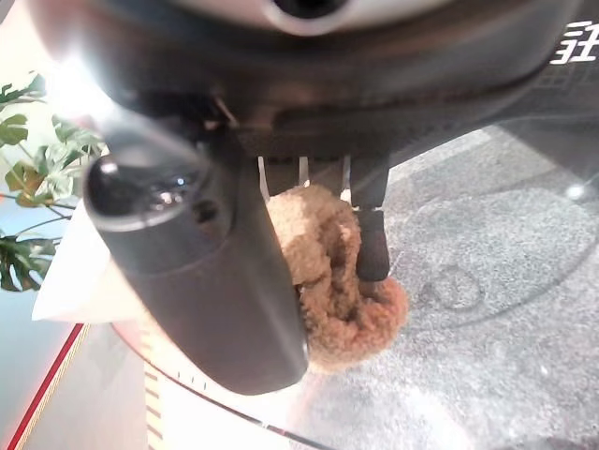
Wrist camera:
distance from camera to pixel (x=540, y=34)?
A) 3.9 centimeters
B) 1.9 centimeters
A
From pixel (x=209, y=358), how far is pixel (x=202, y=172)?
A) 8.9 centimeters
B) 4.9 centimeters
B
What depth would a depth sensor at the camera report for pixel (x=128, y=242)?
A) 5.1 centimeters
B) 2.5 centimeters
A
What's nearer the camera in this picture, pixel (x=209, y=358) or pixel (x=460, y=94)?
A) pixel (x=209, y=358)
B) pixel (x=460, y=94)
B
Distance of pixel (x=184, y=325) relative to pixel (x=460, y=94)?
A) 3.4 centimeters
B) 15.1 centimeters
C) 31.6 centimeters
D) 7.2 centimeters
D
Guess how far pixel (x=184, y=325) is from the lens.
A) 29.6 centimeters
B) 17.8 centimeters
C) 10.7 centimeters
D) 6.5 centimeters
D
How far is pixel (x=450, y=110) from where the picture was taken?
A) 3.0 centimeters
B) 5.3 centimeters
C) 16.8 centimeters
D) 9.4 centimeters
B
